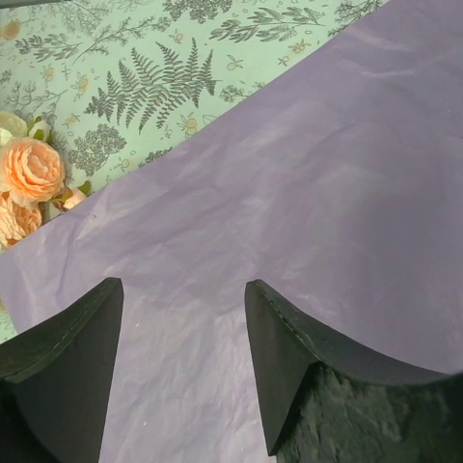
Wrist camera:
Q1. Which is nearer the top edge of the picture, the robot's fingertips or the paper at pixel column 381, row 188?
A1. The paper at pixel column 381, row 188 is nearer the top of the picture than the robot's fingertips.

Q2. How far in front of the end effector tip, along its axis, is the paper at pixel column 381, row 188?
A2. Approximately 16.1 cm.

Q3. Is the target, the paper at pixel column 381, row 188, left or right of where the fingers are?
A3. Looks like right.

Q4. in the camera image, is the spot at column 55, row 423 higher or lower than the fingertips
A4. In the camera image, the spot at column 55, row 423 appears lower than the fingertips.

